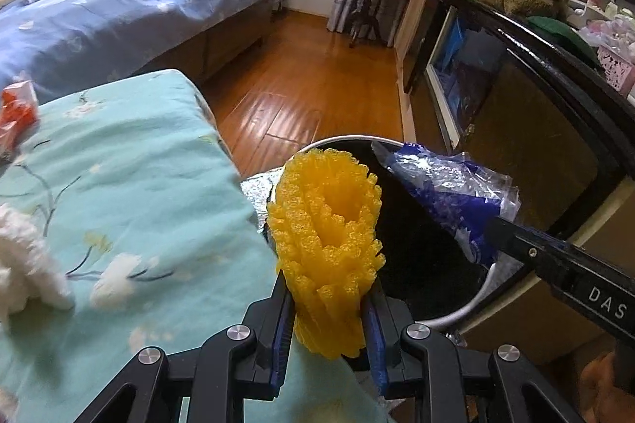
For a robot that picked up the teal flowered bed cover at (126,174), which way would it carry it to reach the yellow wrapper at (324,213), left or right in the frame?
right
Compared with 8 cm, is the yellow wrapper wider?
nope
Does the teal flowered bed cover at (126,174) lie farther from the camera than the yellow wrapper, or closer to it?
farther
